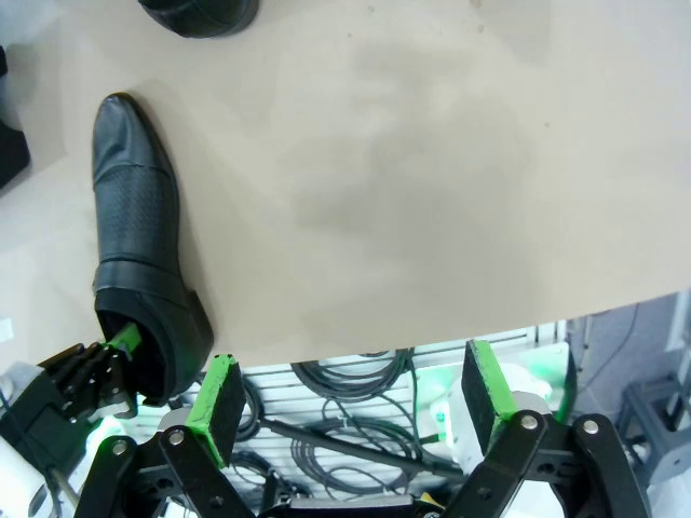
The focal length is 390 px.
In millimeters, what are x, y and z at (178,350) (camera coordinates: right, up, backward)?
(-142, -68, -306)

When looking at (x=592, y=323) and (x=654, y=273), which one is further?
(x=592, y=323)

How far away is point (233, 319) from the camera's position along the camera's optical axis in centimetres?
37.2

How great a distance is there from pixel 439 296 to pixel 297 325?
13.5 cm

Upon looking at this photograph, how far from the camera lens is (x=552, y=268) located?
0.311m

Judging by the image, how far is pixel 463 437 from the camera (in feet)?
1.521

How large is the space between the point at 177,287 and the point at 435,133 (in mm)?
246

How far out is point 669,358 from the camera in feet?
4.370

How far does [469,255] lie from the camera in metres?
0.315

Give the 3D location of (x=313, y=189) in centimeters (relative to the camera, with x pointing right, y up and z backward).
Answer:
(-2.6, 6.4, -30.7)

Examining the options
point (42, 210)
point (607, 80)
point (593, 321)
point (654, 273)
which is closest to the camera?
point (607, 80)

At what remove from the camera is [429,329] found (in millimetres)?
351

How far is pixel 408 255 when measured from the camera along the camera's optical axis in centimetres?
32.2

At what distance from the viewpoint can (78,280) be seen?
379mm

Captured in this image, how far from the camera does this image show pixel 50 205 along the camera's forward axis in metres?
0.341

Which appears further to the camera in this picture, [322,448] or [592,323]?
[592,323]

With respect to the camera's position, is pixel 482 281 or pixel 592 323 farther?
pixel 592 323

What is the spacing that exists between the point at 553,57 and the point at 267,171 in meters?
0.245

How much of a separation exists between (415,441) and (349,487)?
0.647 feet

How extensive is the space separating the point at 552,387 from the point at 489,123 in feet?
1.446

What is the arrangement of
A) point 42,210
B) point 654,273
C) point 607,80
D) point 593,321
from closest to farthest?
point 607,80
point 654,273
point 42,210
point 593,321

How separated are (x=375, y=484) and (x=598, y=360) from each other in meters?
1.198

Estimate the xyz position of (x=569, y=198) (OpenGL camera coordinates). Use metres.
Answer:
(0.184, 0.059, -0.283)
